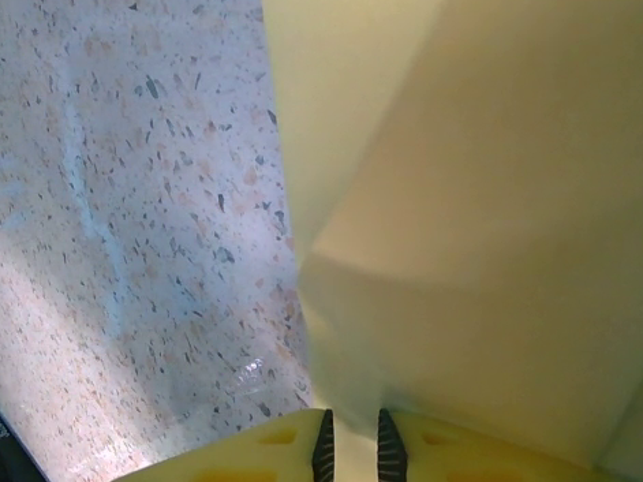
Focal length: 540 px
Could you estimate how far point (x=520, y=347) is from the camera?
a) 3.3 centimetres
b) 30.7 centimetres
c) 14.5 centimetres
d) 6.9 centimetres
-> d) 6.9 centimetres
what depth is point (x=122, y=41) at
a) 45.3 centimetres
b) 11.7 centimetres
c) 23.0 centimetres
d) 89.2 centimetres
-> b) 11.7 centimetres
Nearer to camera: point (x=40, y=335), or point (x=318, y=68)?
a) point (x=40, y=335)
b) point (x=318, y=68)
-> b) point (x=318, y=68)
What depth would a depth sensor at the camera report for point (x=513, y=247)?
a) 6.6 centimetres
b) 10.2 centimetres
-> a) 6.6 centimetres
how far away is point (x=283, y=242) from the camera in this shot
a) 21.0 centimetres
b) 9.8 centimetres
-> b) 9.8 centimetres
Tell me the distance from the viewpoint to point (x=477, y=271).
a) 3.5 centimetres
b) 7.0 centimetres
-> b) 7.0 centimetres
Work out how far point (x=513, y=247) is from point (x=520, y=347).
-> 1.4 centimetres.
